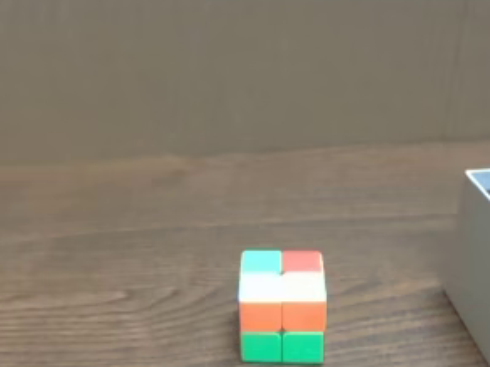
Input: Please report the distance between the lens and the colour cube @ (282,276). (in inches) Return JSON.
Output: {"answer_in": 12.6}
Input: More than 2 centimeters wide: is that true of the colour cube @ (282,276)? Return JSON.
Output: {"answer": true}
